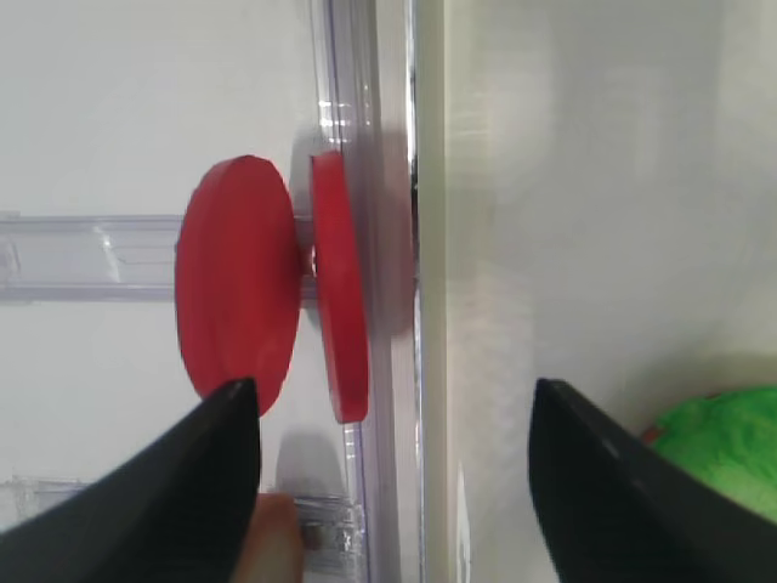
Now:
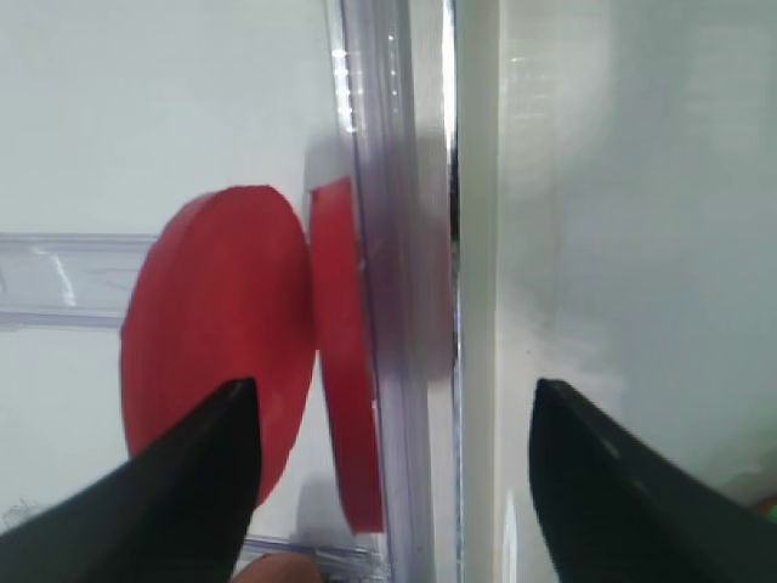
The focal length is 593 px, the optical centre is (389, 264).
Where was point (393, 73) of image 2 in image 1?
[365, 78]
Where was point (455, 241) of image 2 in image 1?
[414, 216]
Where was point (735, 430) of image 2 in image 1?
[634, 364]
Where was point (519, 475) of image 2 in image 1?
[467, 415]
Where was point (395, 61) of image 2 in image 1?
[366, 67]
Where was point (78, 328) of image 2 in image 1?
[84, 301]
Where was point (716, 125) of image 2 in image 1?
[606, 122]
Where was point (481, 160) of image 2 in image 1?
[434, 150]
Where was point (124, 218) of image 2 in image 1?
[134, 201]
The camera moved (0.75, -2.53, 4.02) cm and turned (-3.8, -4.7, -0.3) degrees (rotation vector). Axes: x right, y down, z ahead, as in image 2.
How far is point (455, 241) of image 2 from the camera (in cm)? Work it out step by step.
Same point in image 1: (414, 216)
Lens distortion: small
Corrected for the turn = (414, 216) rotated by (3.8, 4.7, 0.3) degrees = (464, 176)
Disparity in y = 176 - 241 = -65 px
Pixels from centre = 176 - 264 = -88 px
Depth = (focal length · move down - pixels from centre · move ahead) / disparity = (593 · (-2.53) - (-88) · 4.02) / (-65) = (-1500.29 - (-353.76)) / (-65) = -1146.53 / (-65) = 17.6 cm
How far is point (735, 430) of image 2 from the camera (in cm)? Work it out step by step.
Same point in image 1: (634, 364)
Lens distortion: small
Corrected for the turn = (634, 364) rotated by (3.8, 4.7, 0.3) degrees = (690, 328)
Disparity in y = 328 - 430 = -102 px
Pixels from centre = 328 - 264 = 64 px
Depth = (focal length · move down - pixels from centre · move ahead) / disparity = (593 · (-2.53) - 64 · 4.02) / (-102) = (-1500.29 - 257.28) / (-102) = -1757.57 / (-102) = 17.2 cm
